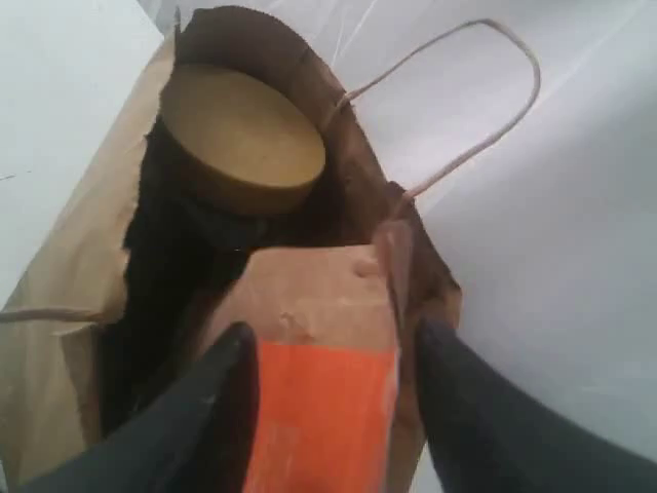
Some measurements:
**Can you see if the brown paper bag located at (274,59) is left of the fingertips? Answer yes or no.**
Yes

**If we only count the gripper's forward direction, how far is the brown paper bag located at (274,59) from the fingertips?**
20.2 cm ahead.

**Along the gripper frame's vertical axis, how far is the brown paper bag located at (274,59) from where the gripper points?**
It's 6.2 cm up in the gripper's frame.

